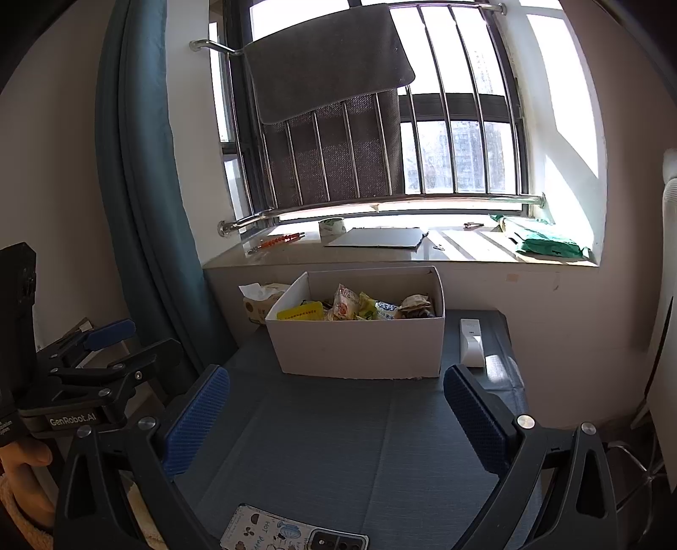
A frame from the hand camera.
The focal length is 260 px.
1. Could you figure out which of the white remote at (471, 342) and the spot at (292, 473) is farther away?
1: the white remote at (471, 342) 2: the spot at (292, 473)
1
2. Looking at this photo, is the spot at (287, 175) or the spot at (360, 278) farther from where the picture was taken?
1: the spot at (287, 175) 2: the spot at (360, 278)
1
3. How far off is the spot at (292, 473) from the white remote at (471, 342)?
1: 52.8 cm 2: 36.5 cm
2
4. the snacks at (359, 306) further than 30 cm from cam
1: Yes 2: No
1
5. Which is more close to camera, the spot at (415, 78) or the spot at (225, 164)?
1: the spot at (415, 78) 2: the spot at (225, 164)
1
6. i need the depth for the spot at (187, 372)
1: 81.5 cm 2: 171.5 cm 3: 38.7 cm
1
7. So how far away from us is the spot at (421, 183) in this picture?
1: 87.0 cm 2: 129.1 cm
1
